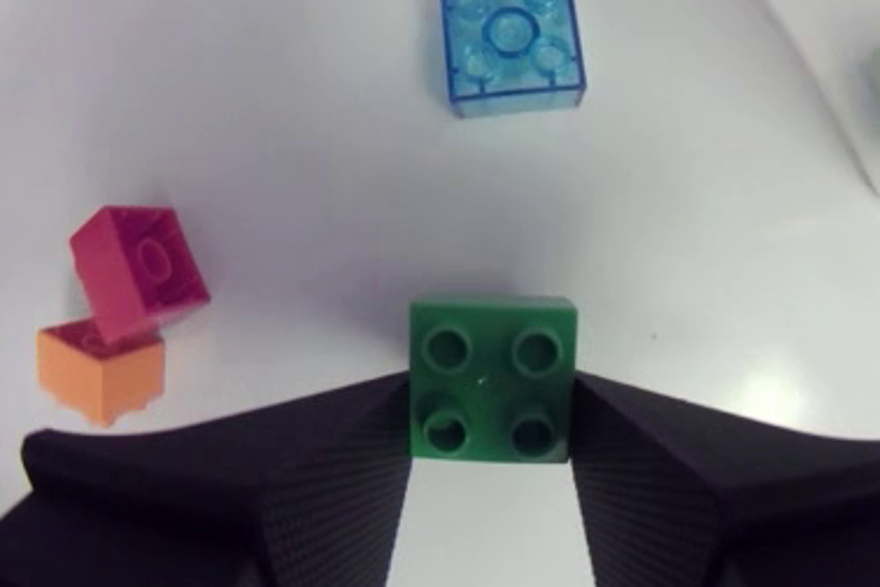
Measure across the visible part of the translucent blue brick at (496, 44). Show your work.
Real size ≈ 3.0 cm
Opposite edges: (445, 50), (577, 36)
Size in pixels = sqrt((577 - 445)^2 + (50 - 36)^2) = 133 px
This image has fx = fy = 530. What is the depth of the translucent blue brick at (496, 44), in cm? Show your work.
Distance = focal length * real size / size in pixels = 530 * 3.0 / 133 = 12.0 cm
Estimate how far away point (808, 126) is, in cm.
12.8
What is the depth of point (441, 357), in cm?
9.5
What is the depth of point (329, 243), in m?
0.137
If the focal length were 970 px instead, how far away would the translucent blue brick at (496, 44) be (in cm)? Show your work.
Distance = focal length * real size / size in pixels = 970 * 3.0 / 133 = 21.9 cm
